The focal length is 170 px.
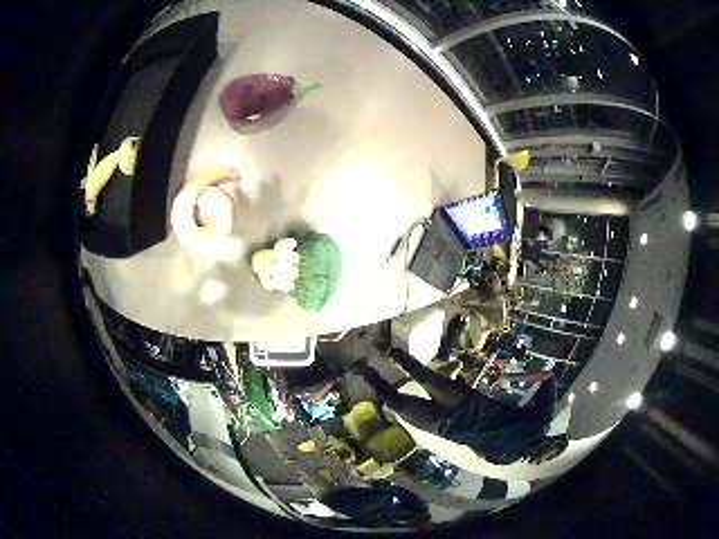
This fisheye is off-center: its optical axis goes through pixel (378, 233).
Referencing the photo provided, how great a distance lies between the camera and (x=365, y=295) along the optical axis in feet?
1.47

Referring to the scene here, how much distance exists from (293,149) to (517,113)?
4183mm

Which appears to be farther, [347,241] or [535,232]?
[535,232]

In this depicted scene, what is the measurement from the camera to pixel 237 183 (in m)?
0.24

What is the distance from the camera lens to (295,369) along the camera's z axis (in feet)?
2.72

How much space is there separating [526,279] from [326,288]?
489.0 cm

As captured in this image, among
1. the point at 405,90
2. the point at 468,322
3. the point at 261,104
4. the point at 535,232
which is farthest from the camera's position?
the point at 468,322

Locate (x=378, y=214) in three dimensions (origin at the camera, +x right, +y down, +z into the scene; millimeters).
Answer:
(-9, -29, 457)

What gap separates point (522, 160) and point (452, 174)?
184.5cm

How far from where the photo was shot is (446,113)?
24.72 inches

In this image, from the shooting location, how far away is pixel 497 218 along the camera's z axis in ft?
1.86

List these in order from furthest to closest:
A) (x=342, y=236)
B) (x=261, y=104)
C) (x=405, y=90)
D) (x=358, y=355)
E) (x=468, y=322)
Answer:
(x=468, y=322)
(x=358, y=355)
(x=405, y=90)
(x=342, y=236)
(x=261, y=104)

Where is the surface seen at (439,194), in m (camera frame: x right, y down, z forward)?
(0.220, -0.119, 0.627)

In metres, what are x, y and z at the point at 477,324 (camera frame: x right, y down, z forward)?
(1.789, 1.870, 2.607)

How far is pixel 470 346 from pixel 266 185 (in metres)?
3.69

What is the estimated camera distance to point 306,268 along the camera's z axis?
27.0 centimetres

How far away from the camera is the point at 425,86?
53.6 cm

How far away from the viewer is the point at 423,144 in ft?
1.80

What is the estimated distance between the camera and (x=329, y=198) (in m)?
0.36

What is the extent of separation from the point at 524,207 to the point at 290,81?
7.373ft

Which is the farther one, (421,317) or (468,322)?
(468,322)

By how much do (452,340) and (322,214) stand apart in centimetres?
266.4

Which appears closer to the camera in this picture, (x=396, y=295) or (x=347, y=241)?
(x=347, y=241)
